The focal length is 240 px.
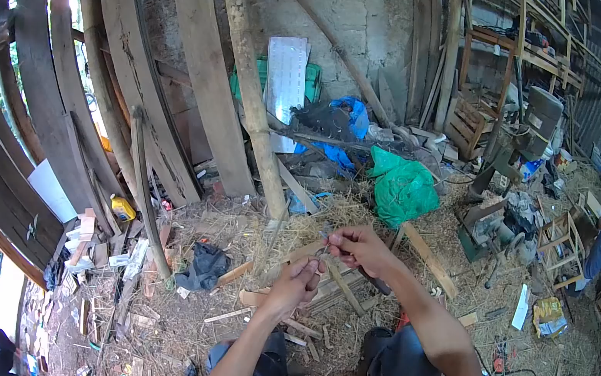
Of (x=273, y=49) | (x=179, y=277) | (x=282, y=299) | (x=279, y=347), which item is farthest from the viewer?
(x=273, y=49)

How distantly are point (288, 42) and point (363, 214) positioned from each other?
0.996 meters

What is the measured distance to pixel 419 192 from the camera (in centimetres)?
95.6

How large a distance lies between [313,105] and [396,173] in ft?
1.720

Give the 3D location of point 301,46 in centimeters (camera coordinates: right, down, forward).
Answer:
(0.0, -79.0, 115.6)

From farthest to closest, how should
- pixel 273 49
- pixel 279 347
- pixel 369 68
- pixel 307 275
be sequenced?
pixel 369 68
pixel 273 49
pixel 279 347
pixel 307 275

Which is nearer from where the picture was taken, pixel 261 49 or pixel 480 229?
pixel 480 229

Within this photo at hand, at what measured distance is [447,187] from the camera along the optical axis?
1076 mm

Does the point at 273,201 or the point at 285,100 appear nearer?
the point at 273,201

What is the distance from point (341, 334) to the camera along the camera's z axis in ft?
2.393

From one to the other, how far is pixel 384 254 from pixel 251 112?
72.9cm

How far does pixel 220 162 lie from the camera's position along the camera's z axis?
1136mm

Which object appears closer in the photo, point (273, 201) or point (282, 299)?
point (282, 299)

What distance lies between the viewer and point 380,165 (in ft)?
3.303

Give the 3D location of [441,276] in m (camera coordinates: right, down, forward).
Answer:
(0.561, 0.347, 0.777)

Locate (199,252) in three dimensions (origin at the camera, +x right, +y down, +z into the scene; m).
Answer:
(-0.445, 0.279, 0.951)

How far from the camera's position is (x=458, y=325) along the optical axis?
0.857ft

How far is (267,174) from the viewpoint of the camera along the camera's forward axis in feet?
3.172

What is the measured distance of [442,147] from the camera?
53.01 inches

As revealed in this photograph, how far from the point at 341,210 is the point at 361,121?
1.900 ft

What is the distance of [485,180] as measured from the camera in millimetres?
762

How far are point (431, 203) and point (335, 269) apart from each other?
0.560 m

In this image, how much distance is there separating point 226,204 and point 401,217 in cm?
87.5
